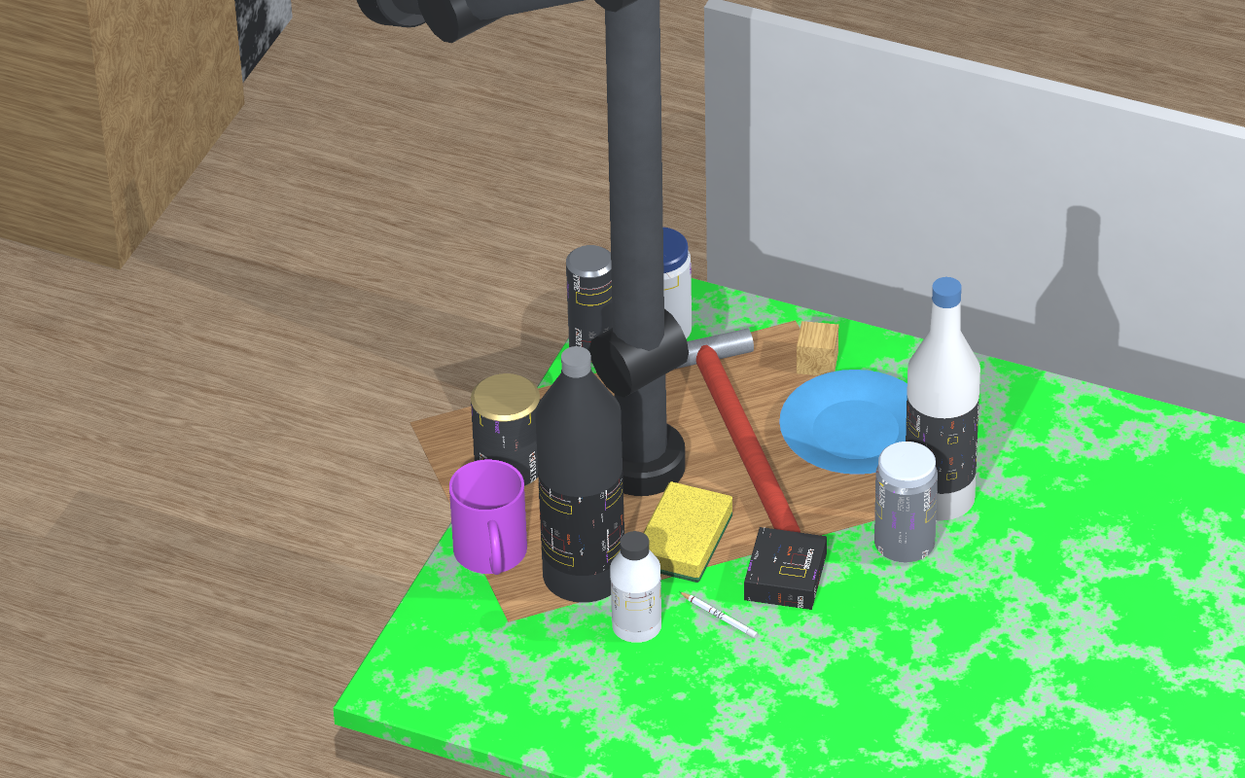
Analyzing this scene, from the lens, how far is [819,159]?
18.006 feet

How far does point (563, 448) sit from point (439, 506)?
1176 mm

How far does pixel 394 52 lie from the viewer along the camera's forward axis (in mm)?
6596

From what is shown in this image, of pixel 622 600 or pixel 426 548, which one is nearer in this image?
pixel 622 600

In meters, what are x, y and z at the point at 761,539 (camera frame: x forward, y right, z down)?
(4.931, 0.146, 0.159)

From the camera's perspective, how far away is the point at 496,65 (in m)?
6.569

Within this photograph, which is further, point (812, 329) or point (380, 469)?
point (380, 469)

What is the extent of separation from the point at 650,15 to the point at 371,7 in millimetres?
454

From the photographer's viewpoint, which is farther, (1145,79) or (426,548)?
(1145,79)

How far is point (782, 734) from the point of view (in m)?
4.765

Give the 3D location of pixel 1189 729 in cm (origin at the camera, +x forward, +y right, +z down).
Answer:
(475.8, 57.8, 34.8)

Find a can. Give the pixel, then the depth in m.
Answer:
[588,294], 5.109 m

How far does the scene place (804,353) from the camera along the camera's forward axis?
5.139 m

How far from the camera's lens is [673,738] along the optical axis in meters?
4.764

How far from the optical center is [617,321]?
4887mm

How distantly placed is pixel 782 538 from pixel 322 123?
68.50 inches

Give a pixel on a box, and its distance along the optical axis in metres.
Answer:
(785, 568), 4.898 metres

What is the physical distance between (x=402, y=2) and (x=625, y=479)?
56.5cm

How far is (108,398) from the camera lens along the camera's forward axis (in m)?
6.081
